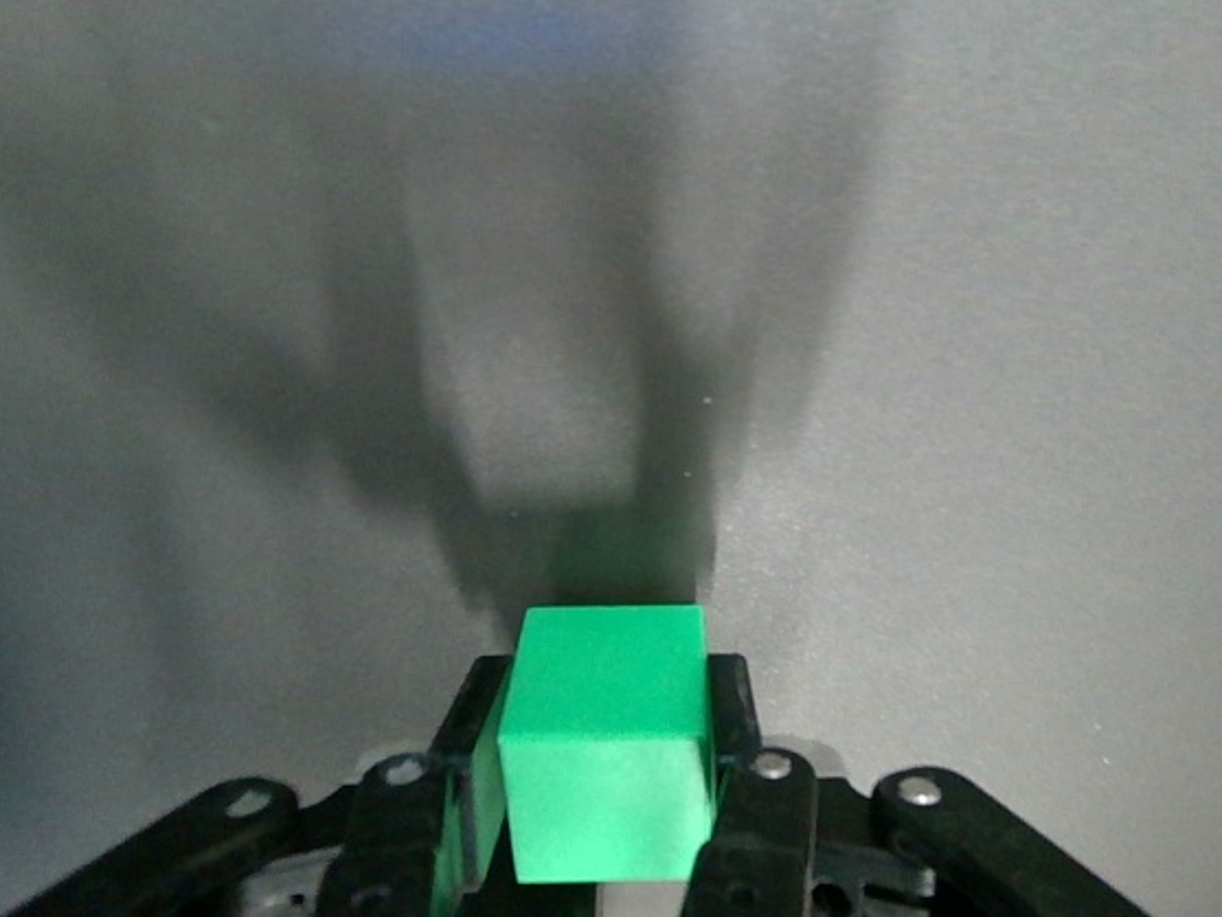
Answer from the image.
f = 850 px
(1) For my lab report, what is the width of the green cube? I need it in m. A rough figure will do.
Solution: 0.03 m
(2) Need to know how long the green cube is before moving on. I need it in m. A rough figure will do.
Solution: 0.05 m
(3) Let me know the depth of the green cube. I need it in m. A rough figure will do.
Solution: 0.14 m
